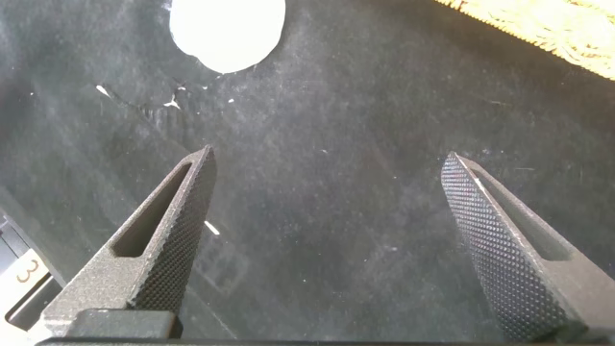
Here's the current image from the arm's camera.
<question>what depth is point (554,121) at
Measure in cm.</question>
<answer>Approx. 20.5 cm</answer>
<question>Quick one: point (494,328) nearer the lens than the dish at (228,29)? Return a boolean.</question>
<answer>True</answer>
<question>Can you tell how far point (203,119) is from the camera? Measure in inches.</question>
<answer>Approx. 12.2 in</answer>
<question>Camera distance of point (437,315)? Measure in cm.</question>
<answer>Approx. 23.1 cm</answer>
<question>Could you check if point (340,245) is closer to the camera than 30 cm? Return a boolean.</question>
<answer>True</answer>
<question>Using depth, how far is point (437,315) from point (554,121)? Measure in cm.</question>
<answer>Approx. 15.8 cm</answer>
